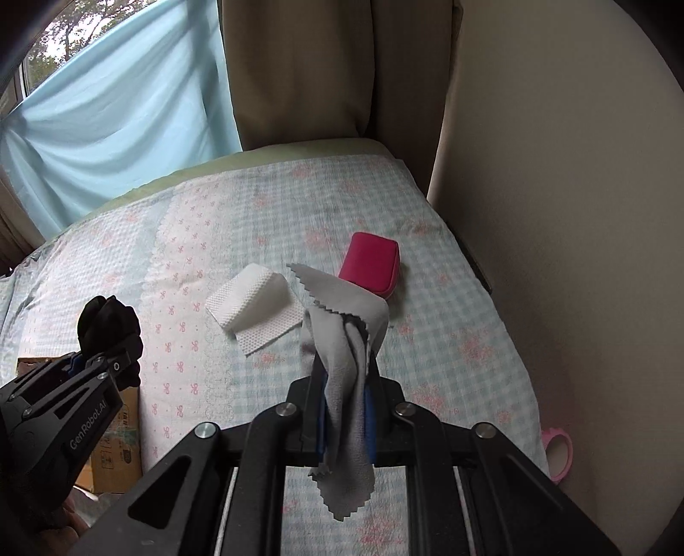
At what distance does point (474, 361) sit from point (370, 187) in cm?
35.8

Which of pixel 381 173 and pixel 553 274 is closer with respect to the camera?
pixel 553 274

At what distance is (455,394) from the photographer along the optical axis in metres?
0.264

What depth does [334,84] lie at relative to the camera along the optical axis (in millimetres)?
476

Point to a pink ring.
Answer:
(558, 453)

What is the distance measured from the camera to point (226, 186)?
1.620ft

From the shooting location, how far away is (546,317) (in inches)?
14.60

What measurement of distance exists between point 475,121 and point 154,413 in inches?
30.43

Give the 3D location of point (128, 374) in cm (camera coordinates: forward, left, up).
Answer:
(13.0, 14.6, -5.7)

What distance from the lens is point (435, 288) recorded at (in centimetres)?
34.1

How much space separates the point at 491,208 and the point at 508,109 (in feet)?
0.727

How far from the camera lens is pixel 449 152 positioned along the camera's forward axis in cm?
56.7

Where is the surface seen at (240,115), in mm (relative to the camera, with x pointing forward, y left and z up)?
(542, 267, 464)

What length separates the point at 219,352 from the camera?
304mm

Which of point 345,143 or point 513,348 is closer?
point 513,348

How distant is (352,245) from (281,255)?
0.113 metres

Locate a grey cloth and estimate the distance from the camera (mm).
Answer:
(346, 355), 101 mm

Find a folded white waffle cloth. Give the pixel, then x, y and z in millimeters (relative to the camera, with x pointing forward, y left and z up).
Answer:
[256, 306], at (315, 105, -18)

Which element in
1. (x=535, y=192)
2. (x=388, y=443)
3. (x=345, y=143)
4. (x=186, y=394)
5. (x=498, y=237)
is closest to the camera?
(x=388, y=443)

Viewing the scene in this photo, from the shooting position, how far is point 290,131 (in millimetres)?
597
